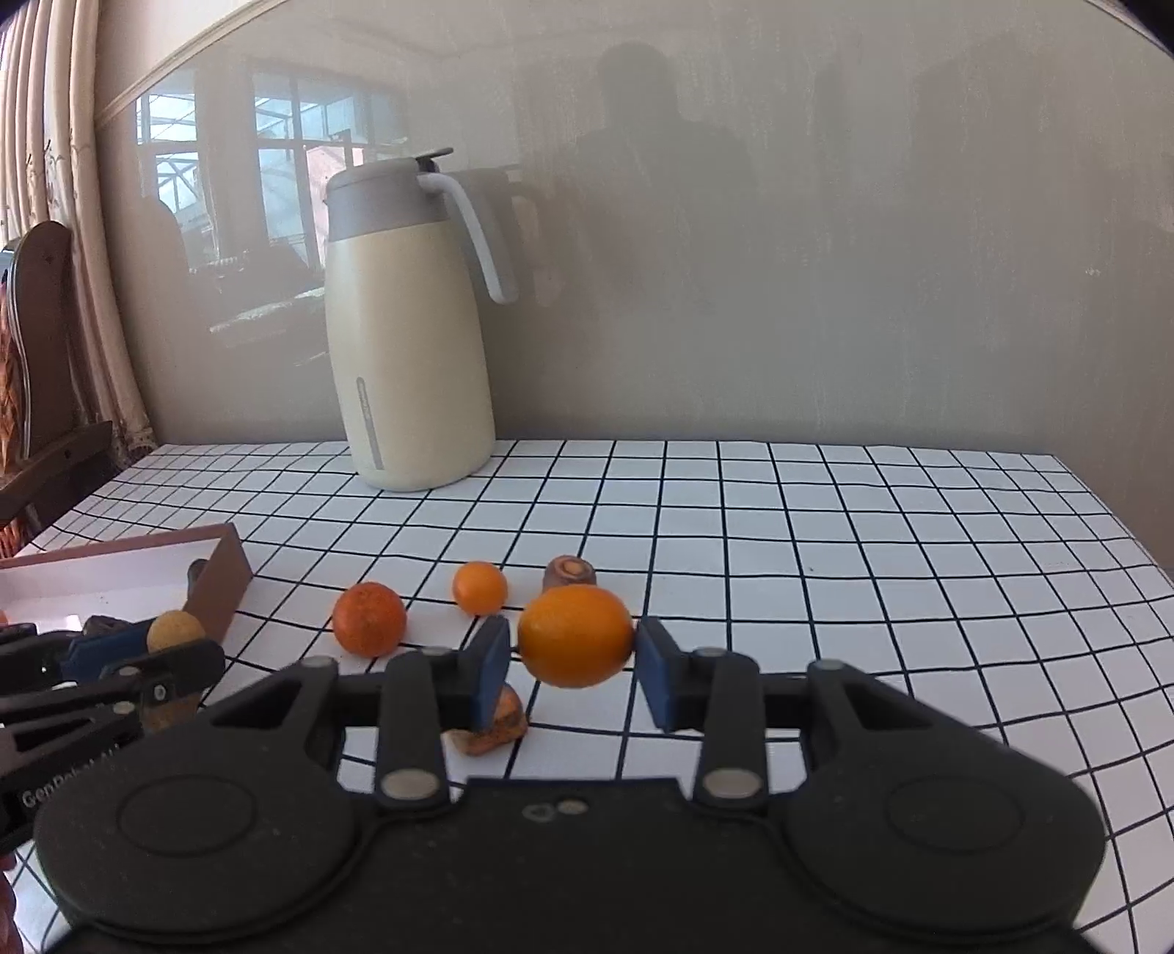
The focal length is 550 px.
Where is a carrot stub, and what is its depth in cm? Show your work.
Location: (571, 571)
Opposite edges: (545, 573), (594, 568)
Size in pixels = √((594 − 545)² + (573 − 568)²) = 49 px
Real size ≈ 2.7 cm
Depth = focal length × real size / size in pixels = 550 × 2.7 / 49 = 30.3 cm
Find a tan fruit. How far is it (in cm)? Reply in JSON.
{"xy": [173, 628], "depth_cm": 16.1}
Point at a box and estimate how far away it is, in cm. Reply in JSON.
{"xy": [221, 574], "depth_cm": 30.8}
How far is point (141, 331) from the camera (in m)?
0.603
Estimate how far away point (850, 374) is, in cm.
45.5
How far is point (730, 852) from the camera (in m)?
0.046
